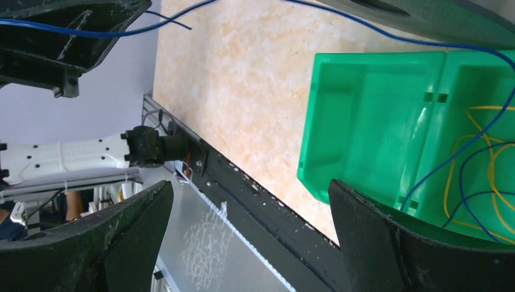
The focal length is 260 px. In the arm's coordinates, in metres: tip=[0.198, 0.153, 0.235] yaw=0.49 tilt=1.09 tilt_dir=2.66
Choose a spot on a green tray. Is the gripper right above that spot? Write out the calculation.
Green tray: pixel (390, 100)
Where the gripper would land: (393, 159)
Offset right in the image ~ -0.004 m
Offset up in the image ~ 0.069 m
Image right, in the arm's axes = (cos(yaw), sin(yaw)) = (cos(0.49), sin(0.49)) = (0.882, 0.471)
Image up, in the arm's axes = (-sin(yaw), cos(yaw)) = (-0.471, 0.882)
Move = offset right * image right + offset up * image up = -0.004 * (0.882, 0.471) + 0.069 * (-0.471, 0.882) = (-0.036, 0.059) m
Target = tip + move = (0.198, 0.153) + (-0.036, 0.059) = (0.162, 0.212) m
Distance to move = sqrt((-0.036)**2 + 0.059**2) = 0.069 m
Lined up (within 0.02 m)? 0.069 >= 0.02, so no
